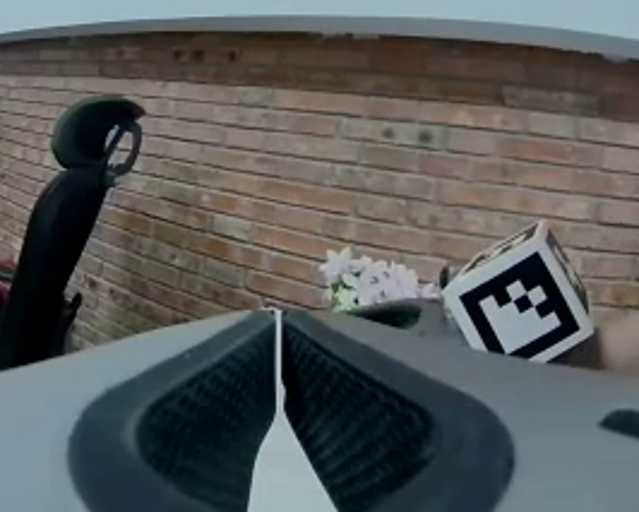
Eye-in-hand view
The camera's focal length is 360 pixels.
Depth comparison between pixel 181,97 and pixel 104,133: which is farther? Tell me briefly.
=> Pixel 181,97, I'd say.
Answer this for the image: pixel 558,183 closer to the camera than pixel 202,37?
=> Yes.
dist pixel 181,97 to pixel 443,248, in mm? Answer in a sentence.
=> The distance is about 830 mm.
